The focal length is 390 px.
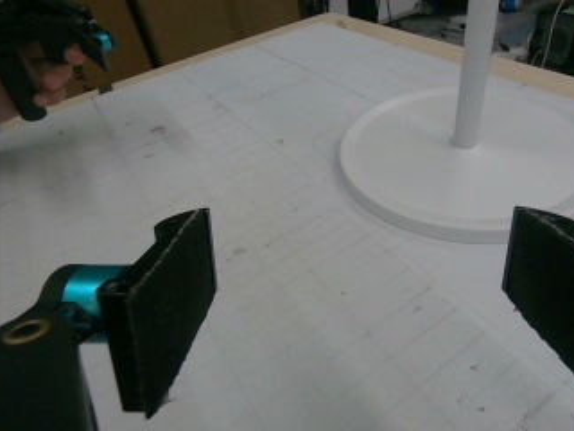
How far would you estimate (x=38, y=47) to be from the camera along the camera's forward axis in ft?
1.19

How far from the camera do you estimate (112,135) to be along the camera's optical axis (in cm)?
46.0

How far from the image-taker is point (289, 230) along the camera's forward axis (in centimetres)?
28.1

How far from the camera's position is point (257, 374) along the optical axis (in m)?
0.20

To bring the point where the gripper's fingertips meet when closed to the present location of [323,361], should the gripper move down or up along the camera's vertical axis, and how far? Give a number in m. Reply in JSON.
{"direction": "down", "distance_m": 0.069}

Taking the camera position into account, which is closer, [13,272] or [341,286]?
[341,286]

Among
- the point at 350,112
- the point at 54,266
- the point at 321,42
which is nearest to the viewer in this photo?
the point at 54,266

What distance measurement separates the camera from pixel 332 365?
19.7 centimetres

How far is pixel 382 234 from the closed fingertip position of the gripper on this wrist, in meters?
0.16

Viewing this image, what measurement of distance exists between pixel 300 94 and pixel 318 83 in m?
0.03

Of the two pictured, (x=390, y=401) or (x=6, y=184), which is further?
(x=6, y=184)

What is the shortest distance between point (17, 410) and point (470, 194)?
26.7cm

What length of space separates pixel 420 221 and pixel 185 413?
0.574 feet

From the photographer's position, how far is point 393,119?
35.3cm

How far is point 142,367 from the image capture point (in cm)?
6.8

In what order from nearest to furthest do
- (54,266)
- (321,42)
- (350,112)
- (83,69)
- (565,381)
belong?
(565,381) → (54,266) → (350,112) → (321,42) → (83,69)

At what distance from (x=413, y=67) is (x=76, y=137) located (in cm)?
40.7

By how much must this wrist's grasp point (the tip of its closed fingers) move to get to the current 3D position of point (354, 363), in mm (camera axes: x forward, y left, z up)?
(83, -16, -68)

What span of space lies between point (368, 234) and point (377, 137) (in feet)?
0.36

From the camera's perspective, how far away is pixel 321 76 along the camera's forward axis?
19.07 inches

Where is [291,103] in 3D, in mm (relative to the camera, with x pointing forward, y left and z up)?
(440, -6, 126)

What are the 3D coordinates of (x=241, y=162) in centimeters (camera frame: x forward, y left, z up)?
(36.6, 4.1, 4.9)

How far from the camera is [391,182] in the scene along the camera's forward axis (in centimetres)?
28.2

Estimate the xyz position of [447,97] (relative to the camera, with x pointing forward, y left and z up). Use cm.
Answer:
(36.4, -15.5, 11.4)

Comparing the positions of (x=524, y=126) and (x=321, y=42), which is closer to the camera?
(x=524, y=126)

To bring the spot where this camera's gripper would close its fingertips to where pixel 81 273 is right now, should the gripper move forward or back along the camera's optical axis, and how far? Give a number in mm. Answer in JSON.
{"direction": "back", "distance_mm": 35}

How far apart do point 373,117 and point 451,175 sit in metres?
0.11
